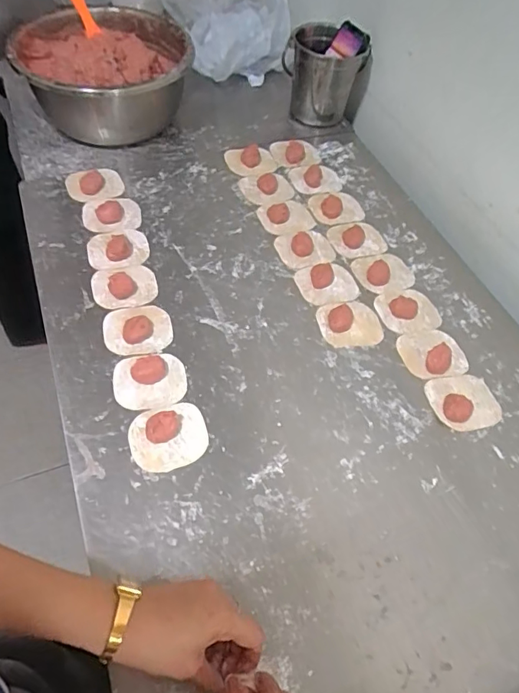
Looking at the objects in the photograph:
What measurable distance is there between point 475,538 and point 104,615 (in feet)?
1.198

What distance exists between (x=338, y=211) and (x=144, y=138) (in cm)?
35.7

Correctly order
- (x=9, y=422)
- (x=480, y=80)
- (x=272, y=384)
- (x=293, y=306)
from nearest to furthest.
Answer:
(x=272, y=384), (x=293, y=306), (x=480, y=80), (x=9, y=422)

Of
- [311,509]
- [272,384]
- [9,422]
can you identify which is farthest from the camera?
[9,422]

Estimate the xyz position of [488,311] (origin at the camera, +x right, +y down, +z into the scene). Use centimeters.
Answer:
(32.1, -4.9, 66.3)

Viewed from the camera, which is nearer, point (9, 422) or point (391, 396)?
point (391, 396)

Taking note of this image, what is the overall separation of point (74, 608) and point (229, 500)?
187 mm

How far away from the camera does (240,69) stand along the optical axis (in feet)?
3.006

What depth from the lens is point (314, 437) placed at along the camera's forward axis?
0.537 meters

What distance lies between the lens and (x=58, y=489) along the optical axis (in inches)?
49.73

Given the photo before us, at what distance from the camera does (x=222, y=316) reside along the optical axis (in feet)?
2.053

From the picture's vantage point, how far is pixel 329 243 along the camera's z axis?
72.0cm

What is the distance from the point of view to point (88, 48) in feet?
2.551

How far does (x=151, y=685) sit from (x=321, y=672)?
0.145 meters

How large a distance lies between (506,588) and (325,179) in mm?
624

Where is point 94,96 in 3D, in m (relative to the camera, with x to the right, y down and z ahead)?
(-0.241, -0.363, 0.689)

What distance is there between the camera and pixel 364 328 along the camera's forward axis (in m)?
0.630

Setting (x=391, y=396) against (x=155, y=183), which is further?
(x=155, y=183)

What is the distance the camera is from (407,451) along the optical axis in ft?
1.764

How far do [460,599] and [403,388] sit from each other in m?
0.232

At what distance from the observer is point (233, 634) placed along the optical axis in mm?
368

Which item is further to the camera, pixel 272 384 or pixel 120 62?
pixel 120 62

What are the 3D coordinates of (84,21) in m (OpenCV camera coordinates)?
(-0.304, -0.564, 0.822)
